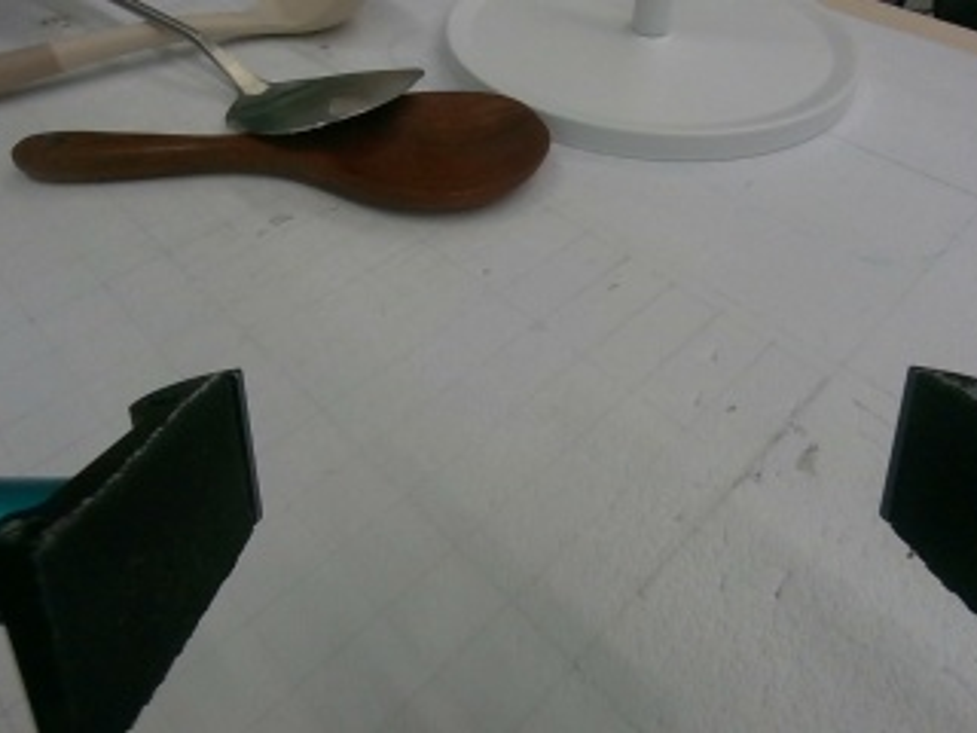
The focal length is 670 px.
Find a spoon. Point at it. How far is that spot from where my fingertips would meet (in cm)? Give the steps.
Where the fingertips would meet: at (551, 404), depth: about 11.2 cm
Spoon: at (447, 148), depth: about 26.7 cm
Ahead = object depth - fingertip depth = 26.7 - 11.2 = 15.5 cm
Right of the fingertips: about -3.0 cm
Down from the fingertips: about -9.4 cm
Total distance = sqrt(ahead^2 + right^2 + down^2) = sqrt(15.5^2 + (-3.0)^2 + (-9.4)^2) = 18.4 cm
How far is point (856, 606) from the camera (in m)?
0.159
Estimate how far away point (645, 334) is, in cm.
21.5
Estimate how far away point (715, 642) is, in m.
0.153
